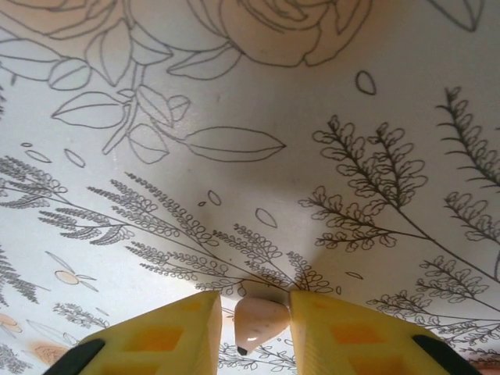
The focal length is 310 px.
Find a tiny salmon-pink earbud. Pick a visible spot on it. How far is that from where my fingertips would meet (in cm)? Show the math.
Where the fingertips would meet: pixel (256, 303), depth ≈ 9.3 cm
Tiny salmon-pink earbud: pixel (261, 319), depth ≈ 8.7 cm
Ahead = object depth - fingertip depth = 8.7 - 9.3 = -0.6 cm
Right of the fingertips ≈ 0.1 cm
Down from the fingertips ≈ 0.2 cm
Total distance = sqrt(ahead^2 + right^2 + down^2) = sqrt((-0.6)^2 + 0.1^2 + 0.2^2) = 0.6 cm
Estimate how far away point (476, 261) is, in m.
0.070
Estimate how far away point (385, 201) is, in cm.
6.5
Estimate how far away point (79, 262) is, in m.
0.100
